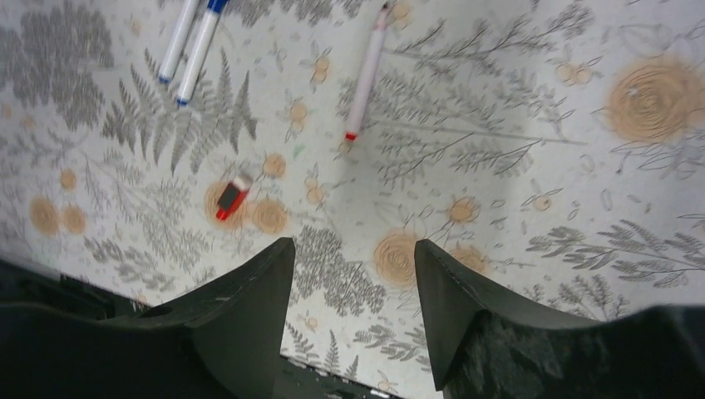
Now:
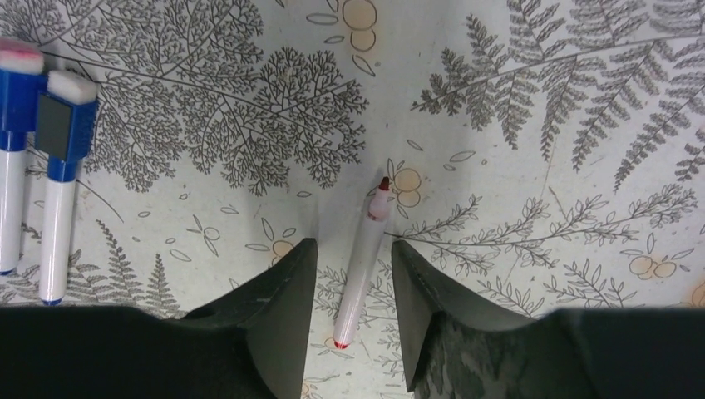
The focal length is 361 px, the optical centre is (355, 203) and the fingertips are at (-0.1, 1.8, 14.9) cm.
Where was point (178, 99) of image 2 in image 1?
out of view
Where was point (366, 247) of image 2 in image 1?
[369, 59]
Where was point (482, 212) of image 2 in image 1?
[447, 30]
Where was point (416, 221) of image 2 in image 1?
[405, 39]
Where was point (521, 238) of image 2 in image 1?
[474, 50]
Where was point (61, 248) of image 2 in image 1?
[197, 61]
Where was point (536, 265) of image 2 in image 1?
[487, 73]
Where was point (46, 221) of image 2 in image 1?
[194, 43]
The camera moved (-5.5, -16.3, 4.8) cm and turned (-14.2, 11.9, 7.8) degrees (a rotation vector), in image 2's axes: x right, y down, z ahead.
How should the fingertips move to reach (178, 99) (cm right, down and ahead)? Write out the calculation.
Same point in image 1: out of view, so can't triangulate
Depth by eye ≈ 13.0 cm
Right of the camera = (x - centre x) × depth / focal length = (178 - 355) × 13.0 / 361 = -6.4 cm
Down from the camera = (y - centre y) × depth / focal length = (99 - 203) × 13.0 / 361 = -3.7 cm
Offset = (right, down, depth) - fingertips = (-6.4, -3.7, 13.0) - (-0.1, 1.8, 14.9) = (-6.3, -5.5, -1.9) cm
Between the fingers? no
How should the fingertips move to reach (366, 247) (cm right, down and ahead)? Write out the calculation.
Same point in image 1: (369, 59)
Lens distortion: small
Without the rotation = (369, 59) rotated by (14.2, -11.9, -7.8) degrees = (260, -59)
Disparity in y = -59 - 247 = -306 px
Pixels from centre = -59 - 203 = -262 px
Depth = (focal length × move down - pixels from centre × move ahead) / disparity = (361 × (-16.3) - (-262) × 4.8) / (-306) = (-5884.3 - (-1257.6)) / (-306) = -4626.7 / (-306) = 15.1 cm
Right of the camera = (x - centre x) × depth / focal length = (366 - 355) × 15.1 / 361 = 0.5 cm
Down from the camera = (y - centre y) × depth / focal length = (247 - 203) × 15.1 / 361 = 1.8 cm
Offset = (right, down, depth) - fingertips = (0.5, 1.8, 15.1) - (-0.1, 1.8, 14.9) = (0.6, 0.0, 0.2) cm
Between the fingers? yes
